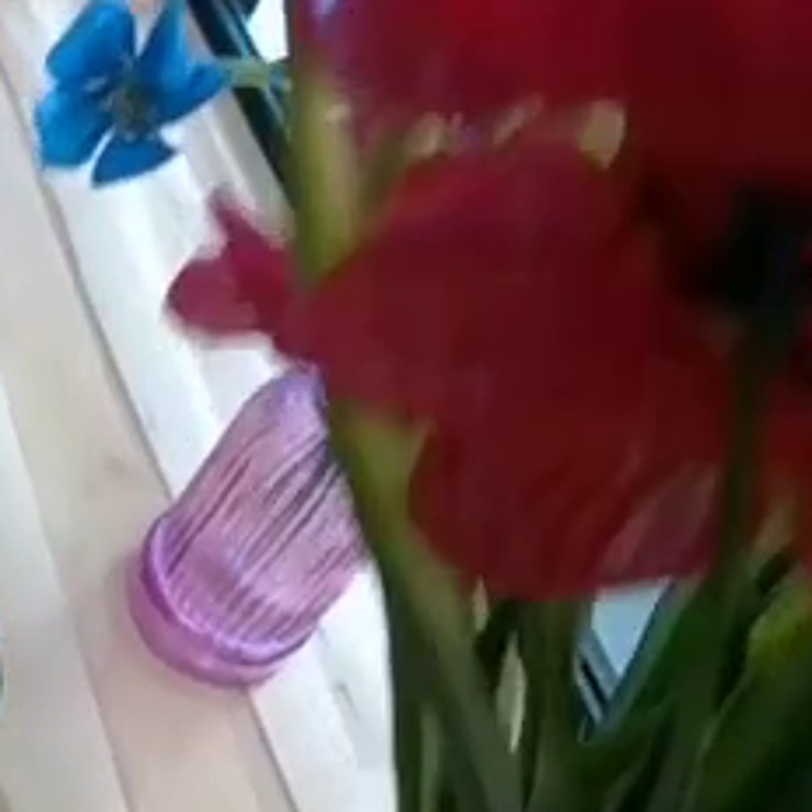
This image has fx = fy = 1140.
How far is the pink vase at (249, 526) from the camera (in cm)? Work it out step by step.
Actual size ≈ 5.7 cm
Endpoints: (193, 483), (338, 593)
Size in pixels = √((338 − 193)² + (593 − 483)²) = 182 px
Depth = focal length × actual size ÷ size in pixels = 1140 × 5.7 ÷ 182 = 35.7 cm
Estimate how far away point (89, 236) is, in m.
0.486
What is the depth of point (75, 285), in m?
0.463
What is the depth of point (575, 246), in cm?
6.6
